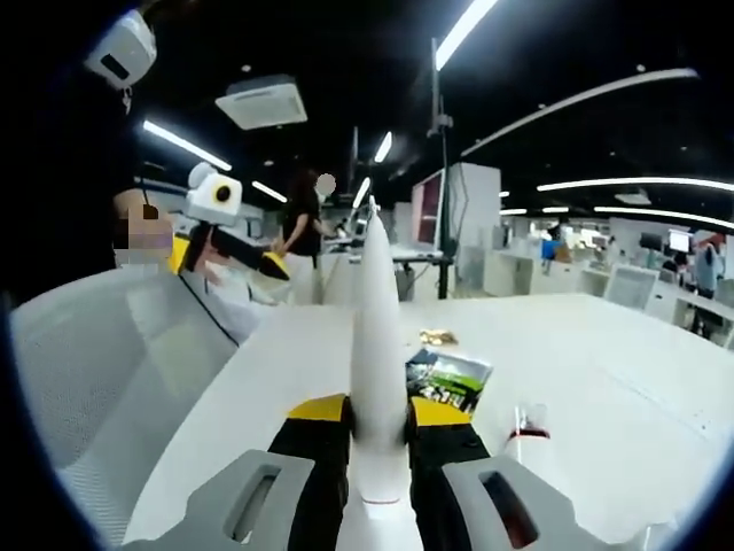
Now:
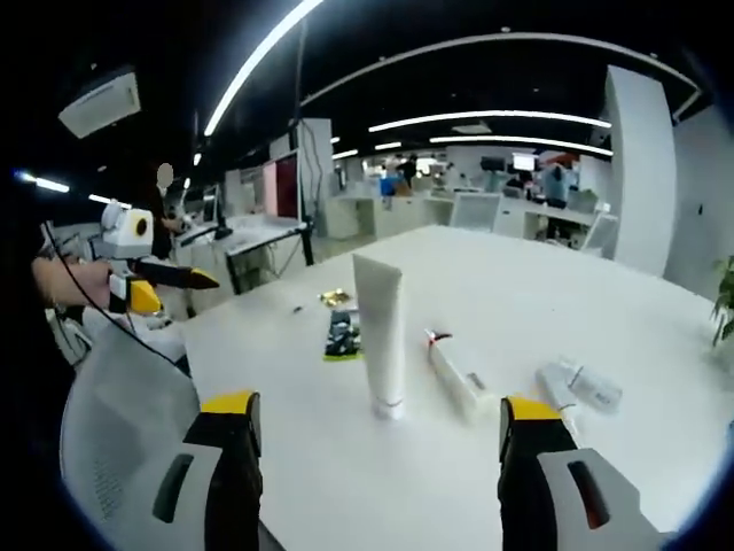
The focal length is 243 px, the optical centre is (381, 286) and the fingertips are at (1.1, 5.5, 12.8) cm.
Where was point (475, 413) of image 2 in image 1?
out of view
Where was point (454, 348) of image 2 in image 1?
[544, 455]
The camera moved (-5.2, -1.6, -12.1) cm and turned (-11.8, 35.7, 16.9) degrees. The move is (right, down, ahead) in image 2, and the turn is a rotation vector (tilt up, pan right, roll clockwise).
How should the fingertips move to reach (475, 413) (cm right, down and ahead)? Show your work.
Same point in image 1: out of view, so can't triangulate
Depth by eye ≈ 24.1 cm
Right of the camera ≈ 11.0 cm
Down from the camera ≈ 14.9 cm
Offset = (right, down, depth) − fingertips = (11.0, 14.9, 24.1) − (1.1, 5.5, 12.8) = (9.9, 9.4, 11.3) cm
Between the fingers? no
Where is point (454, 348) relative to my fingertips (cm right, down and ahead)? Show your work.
Same point in image 1: (544, 455)
Lens distortion: too large to triangulate
Depth by eye ≈ 30.6 cm
Right of the camera ≈ 9.8 cm
Down from the camera ≈ 8.2 cm
Offset = (right, down, depth) − fingertips = (9.8, 8.2, 30.6) − (1.1, 5.5, 12.8) = (8.7, 2.7, 17.8) cm
Between the fingers? no
